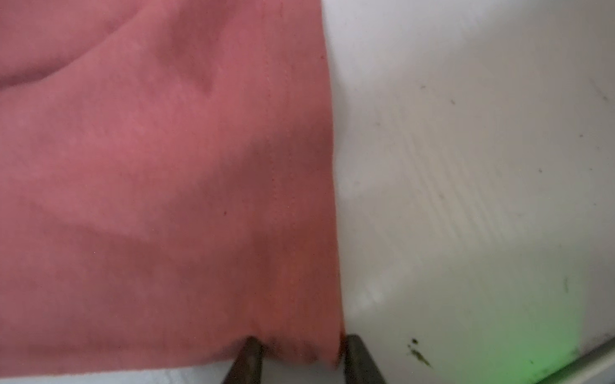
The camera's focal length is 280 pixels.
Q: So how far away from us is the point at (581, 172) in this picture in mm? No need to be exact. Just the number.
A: 106
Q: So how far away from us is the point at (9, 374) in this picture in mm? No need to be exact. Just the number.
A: 92
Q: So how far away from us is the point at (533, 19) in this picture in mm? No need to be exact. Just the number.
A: 110
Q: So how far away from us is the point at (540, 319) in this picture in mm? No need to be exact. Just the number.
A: 101
